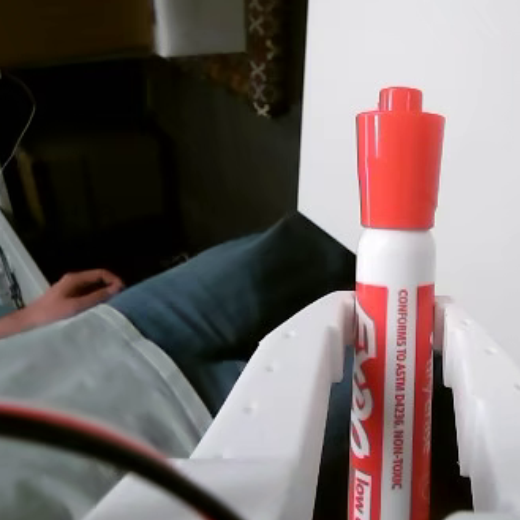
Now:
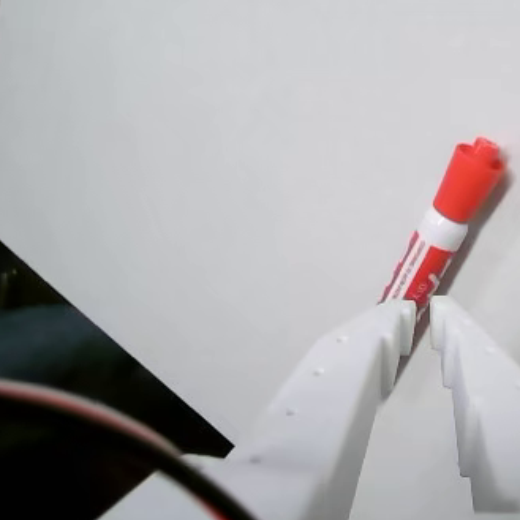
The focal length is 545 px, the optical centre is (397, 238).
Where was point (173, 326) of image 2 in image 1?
[433, 265]
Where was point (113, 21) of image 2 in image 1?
[380, 54]
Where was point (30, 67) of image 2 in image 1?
[329, 100]
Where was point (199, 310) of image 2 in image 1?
[451, 249]
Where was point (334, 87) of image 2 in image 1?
out of view
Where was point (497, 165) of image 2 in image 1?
moved
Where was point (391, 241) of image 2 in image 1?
out of view
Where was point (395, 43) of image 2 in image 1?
out of view
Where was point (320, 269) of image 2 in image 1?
out of view
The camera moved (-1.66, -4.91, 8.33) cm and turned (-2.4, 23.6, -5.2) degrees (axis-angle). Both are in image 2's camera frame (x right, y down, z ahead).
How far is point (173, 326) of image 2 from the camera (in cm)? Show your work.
In image 1: (433, 265)
Lens distortion: small
Corrected for the turn = (433, 265) rotated by (2.4, -23.6, 5.2) degrees = (199, 235)
Disparity in y = 235 - 326 = -91 px
Pixels from centre = 235 - 238 = -3 px
Depth = (focal length * move down - pixels from centre * move ahead) / disparity = (545 * (-4.91) - (-3) * 8.33) / (-91) = (-2675.95 - (-24.99)) / (-91) = -2650.96 / (-91) = 29.1 cm
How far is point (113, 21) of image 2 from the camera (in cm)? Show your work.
In image 1: (380, 54)
Lens distortion: small
Corrected for the turn = (380, 54) rotated by (2.4, -23.6, 5.2) degrees = (157, -4)
Disparity in x = 157 - 113 = 44 px
Pixels from centre = 157 - 397 = -240 px
Depth = (focal length * move right - pixels from centre * move ahead) / disparity = (545 * (-1.66) - (-240) * 8.33) / 44 = (-904.7 - (-1999.2)) / 44 = 1094.5 / 44 = 24.9 cm
